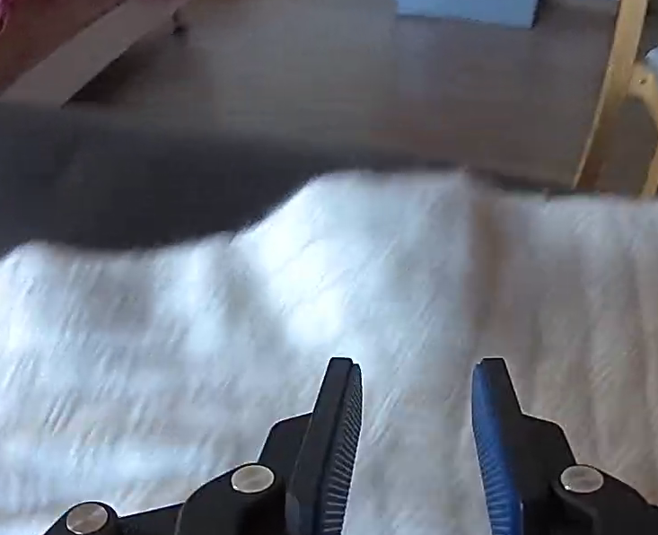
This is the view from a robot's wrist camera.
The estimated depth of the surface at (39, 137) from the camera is 31.8 centimetres.
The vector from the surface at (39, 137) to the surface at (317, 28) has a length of 159.1 centimetres.
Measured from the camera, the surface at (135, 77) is 153.0 centimetres away.
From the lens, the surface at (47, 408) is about 16.8 centimetres away.
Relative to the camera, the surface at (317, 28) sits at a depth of 173.2 centimetres.
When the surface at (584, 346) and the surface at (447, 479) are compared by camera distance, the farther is the surface at (584, 346).
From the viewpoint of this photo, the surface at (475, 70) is 150.0 centimetres away.
